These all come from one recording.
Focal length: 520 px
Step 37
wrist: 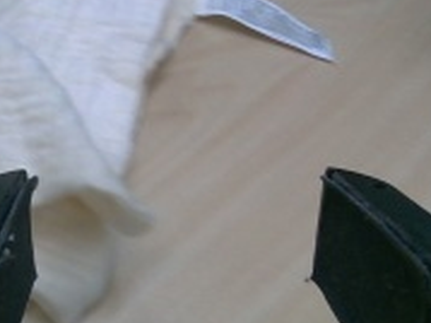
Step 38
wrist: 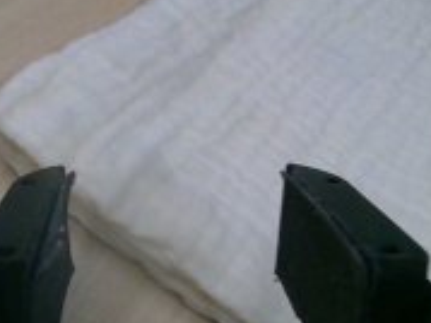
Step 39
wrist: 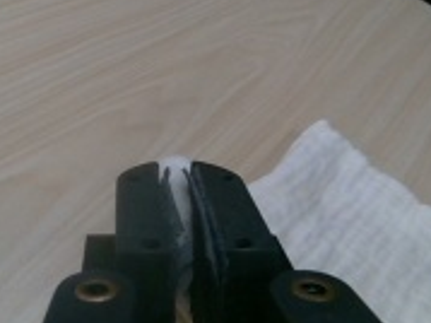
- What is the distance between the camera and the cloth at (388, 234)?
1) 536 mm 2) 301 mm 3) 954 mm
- 2
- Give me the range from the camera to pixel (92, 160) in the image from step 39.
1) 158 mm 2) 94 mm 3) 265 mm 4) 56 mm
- 3
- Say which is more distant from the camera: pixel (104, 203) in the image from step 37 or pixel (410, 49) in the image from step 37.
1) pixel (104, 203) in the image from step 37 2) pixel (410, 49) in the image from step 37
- 2
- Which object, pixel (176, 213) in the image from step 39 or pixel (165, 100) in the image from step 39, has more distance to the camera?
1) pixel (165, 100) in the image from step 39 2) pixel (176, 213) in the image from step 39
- 1
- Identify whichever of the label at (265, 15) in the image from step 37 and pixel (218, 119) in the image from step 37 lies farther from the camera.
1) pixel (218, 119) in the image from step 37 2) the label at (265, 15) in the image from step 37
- 2
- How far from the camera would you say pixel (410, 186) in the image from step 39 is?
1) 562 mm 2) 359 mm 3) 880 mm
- 2
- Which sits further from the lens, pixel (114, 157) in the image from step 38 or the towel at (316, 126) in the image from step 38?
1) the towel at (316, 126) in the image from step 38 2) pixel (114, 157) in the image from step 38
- 1
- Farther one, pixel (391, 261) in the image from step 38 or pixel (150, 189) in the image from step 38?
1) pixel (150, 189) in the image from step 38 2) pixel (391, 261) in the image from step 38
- 1
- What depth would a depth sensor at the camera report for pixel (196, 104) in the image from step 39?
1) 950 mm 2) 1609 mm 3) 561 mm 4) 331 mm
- 4
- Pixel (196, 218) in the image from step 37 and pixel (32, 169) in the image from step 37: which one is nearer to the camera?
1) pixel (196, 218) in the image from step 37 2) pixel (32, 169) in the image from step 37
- 2
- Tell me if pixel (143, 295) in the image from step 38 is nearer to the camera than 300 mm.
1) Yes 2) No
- 1
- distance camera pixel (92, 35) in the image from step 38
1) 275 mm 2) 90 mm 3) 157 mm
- 3
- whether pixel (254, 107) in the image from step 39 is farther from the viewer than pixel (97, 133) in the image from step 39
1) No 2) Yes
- 2
